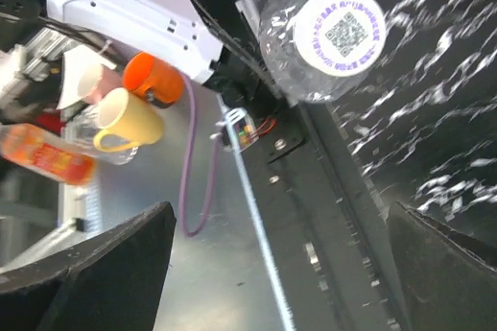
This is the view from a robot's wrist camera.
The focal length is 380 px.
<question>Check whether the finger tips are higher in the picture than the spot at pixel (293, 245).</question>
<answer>Yes</answer>
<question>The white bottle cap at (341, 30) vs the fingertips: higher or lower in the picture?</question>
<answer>Higher</answer>
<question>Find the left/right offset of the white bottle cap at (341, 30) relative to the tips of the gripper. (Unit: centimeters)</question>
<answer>Right 2.4 cm</answer>
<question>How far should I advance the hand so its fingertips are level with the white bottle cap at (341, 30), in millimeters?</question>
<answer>45 mm</answer>
